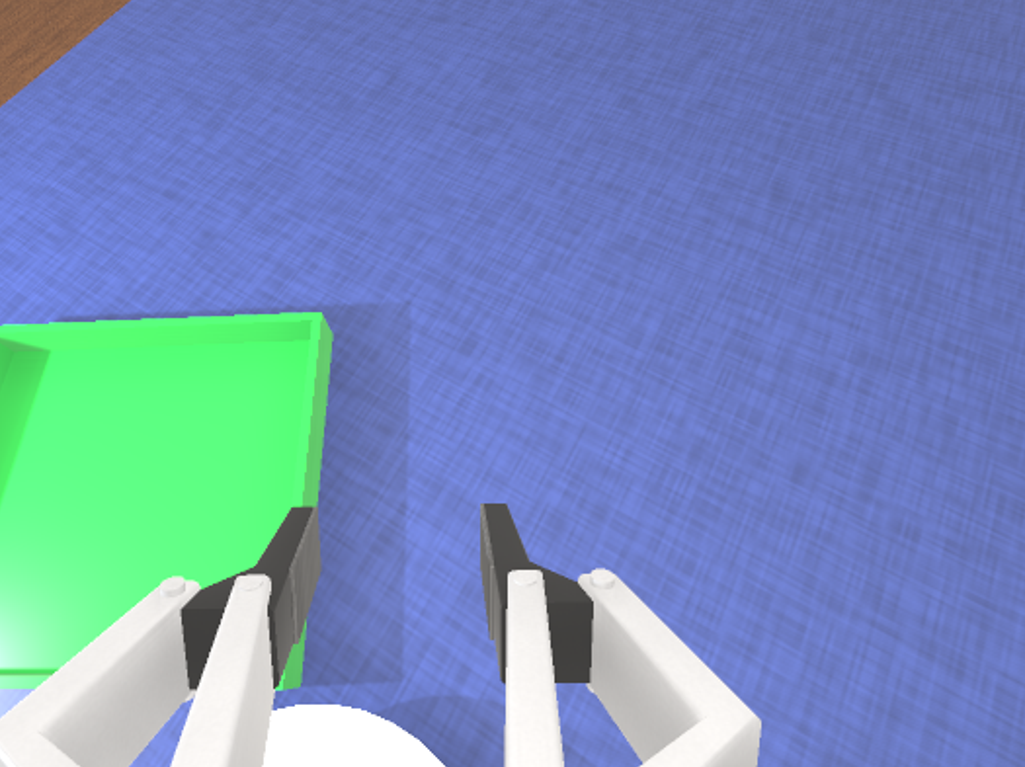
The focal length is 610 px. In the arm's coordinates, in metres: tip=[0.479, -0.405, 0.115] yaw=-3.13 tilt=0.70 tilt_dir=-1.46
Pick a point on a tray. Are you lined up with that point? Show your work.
Tray: pixel (92, 490)
Going straight down, the gripper lands at: (447, 595)
Error right in the image ≈ -0.200 m
Error up in the image ≈ 0.058 m
Image right, in the arm's axes = (cos(yaw), sin(yaw)) = (cos(-3.13), sin(-3.13)) = (-1.000, -0.012)
Image up, in the arm's axes = (-sin(yaw), cos(yaw)) = (0.012, -1.000)
Move = error right × image right + error up × image up = -0.200 × (-1.000, -0.012) + 0.058 × (0.012, -1.000) = (0.201, -0.056) m
New position = tip + move = (0.479, -0.405) + (0.201, -0.056) = (0.680, -0.461) m
Length of the move = √(0.201² + (-0.056)²) = 0.209 m
Lined up (within 0.02 m)? 0.209 ≥ 0.02, so no
